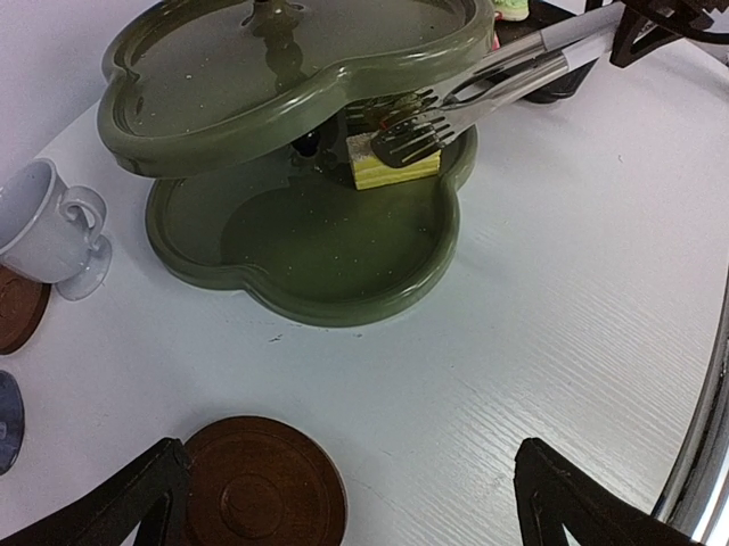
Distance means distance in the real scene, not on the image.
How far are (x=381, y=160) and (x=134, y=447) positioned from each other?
26.1 centimetres

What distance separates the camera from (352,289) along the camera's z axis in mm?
247

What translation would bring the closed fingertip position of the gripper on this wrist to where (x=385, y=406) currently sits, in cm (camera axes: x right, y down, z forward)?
(1.9, 2.9, 12.3)

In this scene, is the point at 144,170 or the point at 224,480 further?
the point at 224,480

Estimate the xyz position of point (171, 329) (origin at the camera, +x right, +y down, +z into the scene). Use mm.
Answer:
(-128, 44, 251)

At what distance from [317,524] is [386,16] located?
280 millimetres

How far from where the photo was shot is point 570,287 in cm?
24.0

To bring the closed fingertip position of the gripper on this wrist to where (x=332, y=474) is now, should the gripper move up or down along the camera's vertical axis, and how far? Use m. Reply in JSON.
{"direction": "down", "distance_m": 0.062}

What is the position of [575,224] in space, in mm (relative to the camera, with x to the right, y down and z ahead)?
(171, -32, 263)

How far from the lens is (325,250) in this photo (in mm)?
263

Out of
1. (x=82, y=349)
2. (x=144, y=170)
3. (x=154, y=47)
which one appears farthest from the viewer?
(x=82, y=349)

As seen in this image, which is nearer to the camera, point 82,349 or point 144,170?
point 144,170

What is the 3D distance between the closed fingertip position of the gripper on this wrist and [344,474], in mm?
124

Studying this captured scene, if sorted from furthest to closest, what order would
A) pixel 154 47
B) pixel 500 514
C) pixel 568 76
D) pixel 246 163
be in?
pixel 568 76, pixel 246 163, pixel 154 47, pixel 500 514

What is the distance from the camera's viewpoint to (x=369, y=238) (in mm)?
266

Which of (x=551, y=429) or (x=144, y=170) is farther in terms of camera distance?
(x=551, y=429)

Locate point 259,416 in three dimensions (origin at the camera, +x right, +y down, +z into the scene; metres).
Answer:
(-0.054, 0.088, 0.209)

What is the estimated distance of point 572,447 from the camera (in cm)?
19.1

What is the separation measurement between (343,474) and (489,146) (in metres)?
0.275

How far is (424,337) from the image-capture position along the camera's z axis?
23.4cm

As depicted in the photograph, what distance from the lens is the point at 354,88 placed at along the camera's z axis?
0.466 ft

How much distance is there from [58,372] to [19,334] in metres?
0.061

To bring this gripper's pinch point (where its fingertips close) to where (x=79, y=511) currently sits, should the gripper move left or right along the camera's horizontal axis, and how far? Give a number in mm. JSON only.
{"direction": "left", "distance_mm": 54}

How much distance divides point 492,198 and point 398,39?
15.4cm

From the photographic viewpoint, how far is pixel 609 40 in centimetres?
18.4

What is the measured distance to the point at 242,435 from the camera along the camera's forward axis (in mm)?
206

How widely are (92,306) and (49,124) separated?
32.2 centimetres
